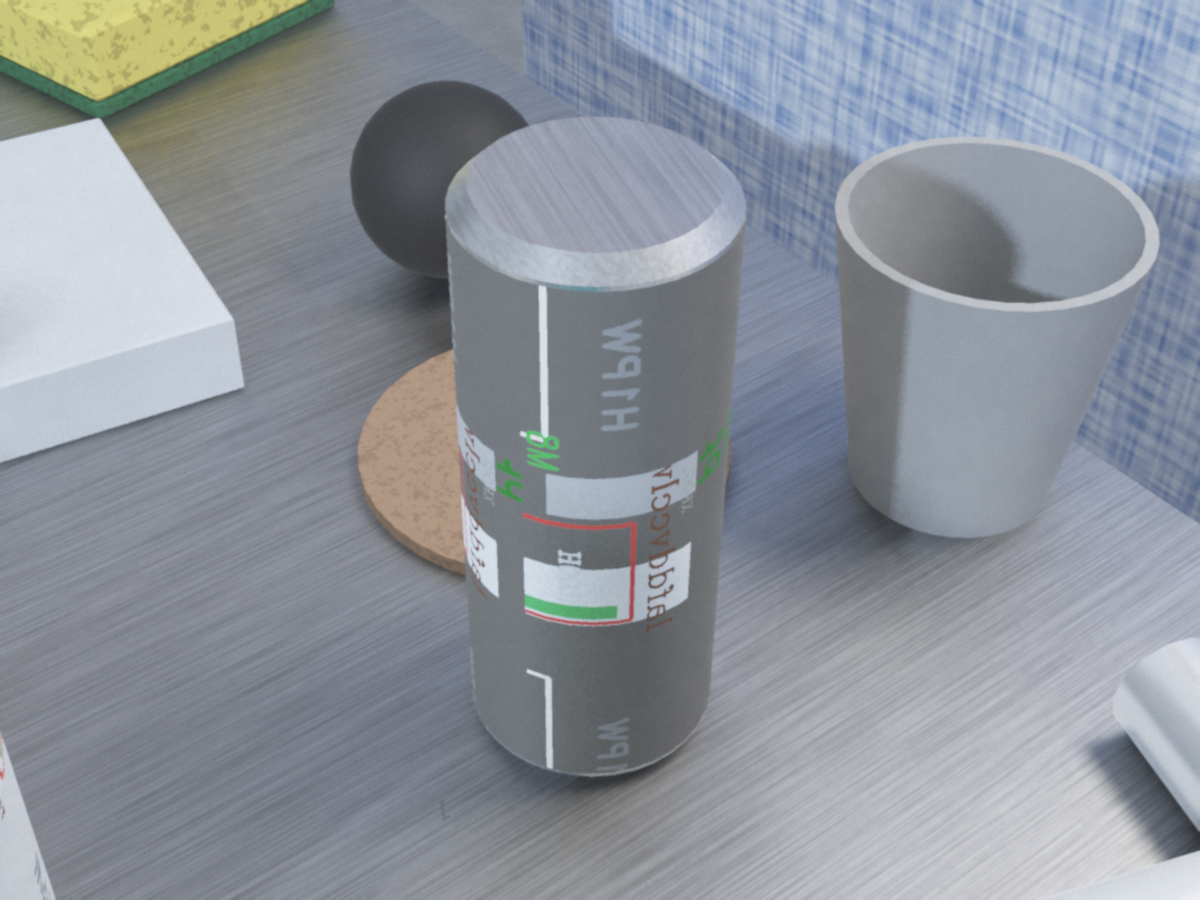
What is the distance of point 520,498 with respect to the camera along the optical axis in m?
0.319

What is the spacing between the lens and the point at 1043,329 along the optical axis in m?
0.375

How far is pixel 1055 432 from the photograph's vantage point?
40.6 cm

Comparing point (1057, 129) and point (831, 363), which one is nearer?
point (831, 363)

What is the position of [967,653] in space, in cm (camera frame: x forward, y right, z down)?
(39.9, 8.5, 4.7)

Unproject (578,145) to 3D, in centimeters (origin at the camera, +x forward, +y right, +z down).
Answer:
(31.1, -0.4, -5.5)

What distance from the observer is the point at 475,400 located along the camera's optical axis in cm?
31.3

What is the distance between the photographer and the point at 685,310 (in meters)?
0.293

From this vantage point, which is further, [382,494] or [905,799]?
[382,494]

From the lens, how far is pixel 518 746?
367 mm

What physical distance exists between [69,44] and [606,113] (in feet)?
1.245

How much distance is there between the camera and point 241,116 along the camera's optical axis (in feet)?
1.918

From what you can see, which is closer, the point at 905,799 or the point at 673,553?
the point at 673,553

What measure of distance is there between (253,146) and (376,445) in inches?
6.58

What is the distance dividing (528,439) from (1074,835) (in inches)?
5.83

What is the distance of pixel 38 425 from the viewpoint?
0.445m

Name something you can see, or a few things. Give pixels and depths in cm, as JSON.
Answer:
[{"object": "cup", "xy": [966, 368], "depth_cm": 38.5}]

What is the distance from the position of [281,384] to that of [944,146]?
0.188 m
